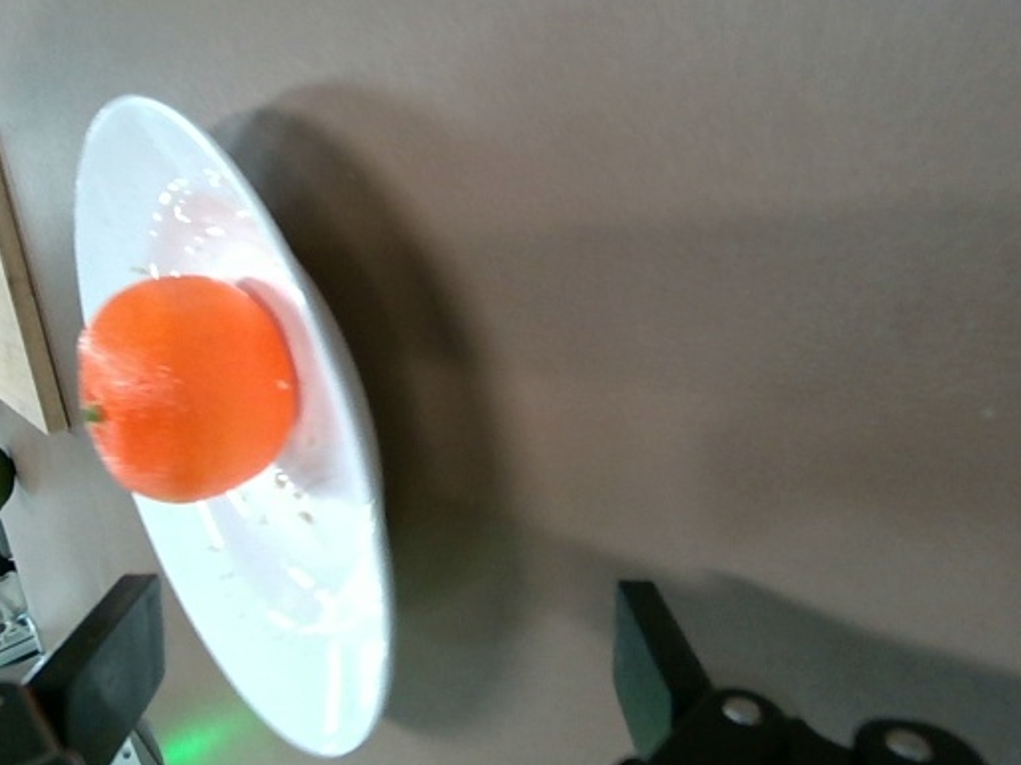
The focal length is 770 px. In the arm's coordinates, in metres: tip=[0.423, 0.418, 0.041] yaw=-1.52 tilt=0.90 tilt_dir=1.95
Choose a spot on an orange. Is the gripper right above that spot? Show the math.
Orange: at (187, 372)
Where the gripper would land: (535, 516)
Error right in the image ≈ -0.099 m
Error up in the image ≈ 0.019 m
Image right, in the arm's axes = (cos(yaw), sin(yaw)) = (cos(-1.52), sin(-1.52)) = (0.051, -0.999)
Image up, in the arm's axes = (-sin(yaw), cos(yaw)) = (0.999, 0.051)
Move = error right × image right + error up × image up = -0.099 × (0.051, -0.999) + 0.019 × (0.999, 0.051) = (0.014, 0.100) m
Goal = tip + move = (0.423, 0.418) + (0.014, 0.100) = (0.437, 0.518) m
Length of the move = √(0.014² + 0.100²) = 0.101 m
Lined up (within 0.02 m)? 0.101 ≥ 0.02, so no
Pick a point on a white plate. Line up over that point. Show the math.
White plate: at (275, 563)
Where the gripper would land: (535, 516)
Error right in the image ≈ -0.114 m
Error up in the image ≈ -0.074 m
Image right, in the arm's axes = (cos(yaw), sin(yaw)) = (cos(-1.52), sin(-1.52)) = (0.051, -0.999)
Image up, in the arm's axes = (-sin(yaw), cos(yaw)) = (0.999, 0.051)
Move = error right × image right + error up × image up = -0.114 × (0.051, -0.999) + (-0.074) × (0.999, 0.051) = (-0.080, 0.110) m
Goal = tip + move = (0.423, 0.418) + (-0.080, 0.110) = (0.343, 0.528) m
Length of the move = √((-0.080)² + 0.110²) = 0.136 m
Lined up before moving (within 0.02 m)? 0.136 ≥ 0.02, so no
